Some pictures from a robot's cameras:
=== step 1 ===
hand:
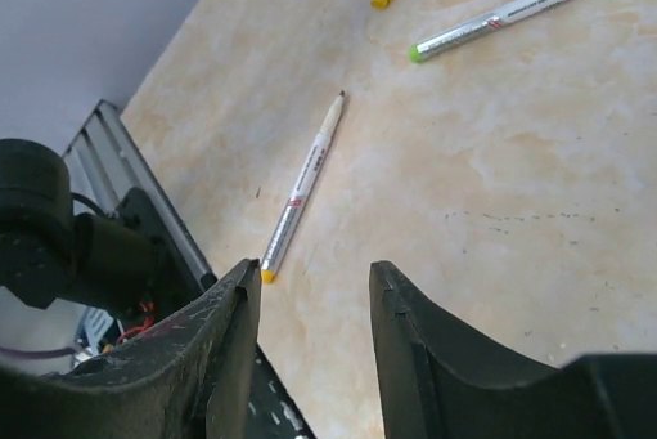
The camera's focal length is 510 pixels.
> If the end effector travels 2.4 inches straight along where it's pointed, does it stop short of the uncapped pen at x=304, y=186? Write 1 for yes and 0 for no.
1
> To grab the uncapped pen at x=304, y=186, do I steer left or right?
Left
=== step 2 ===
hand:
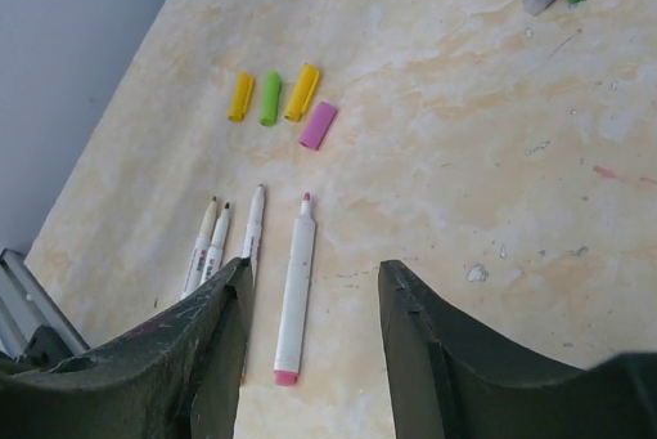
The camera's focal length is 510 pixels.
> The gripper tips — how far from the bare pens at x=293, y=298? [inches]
5.2 inches
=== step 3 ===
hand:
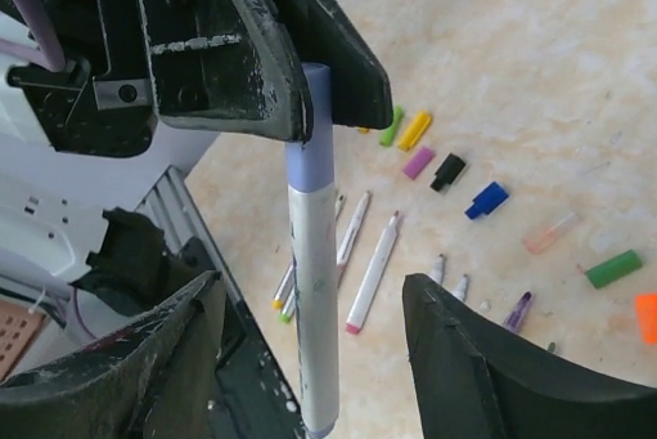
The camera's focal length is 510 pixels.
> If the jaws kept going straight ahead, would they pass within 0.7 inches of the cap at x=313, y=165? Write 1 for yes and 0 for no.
0
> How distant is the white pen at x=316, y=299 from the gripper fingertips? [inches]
0.5 inches
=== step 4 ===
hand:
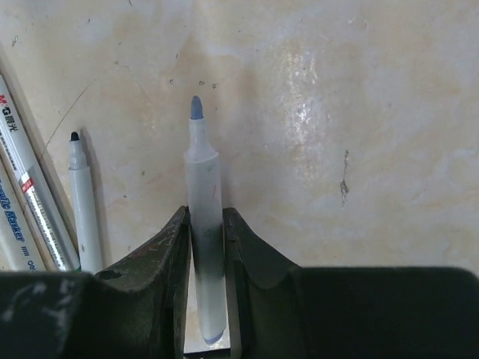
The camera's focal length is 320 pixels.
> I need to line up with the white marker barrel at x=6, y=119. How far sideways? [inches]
Left 3.3 inches
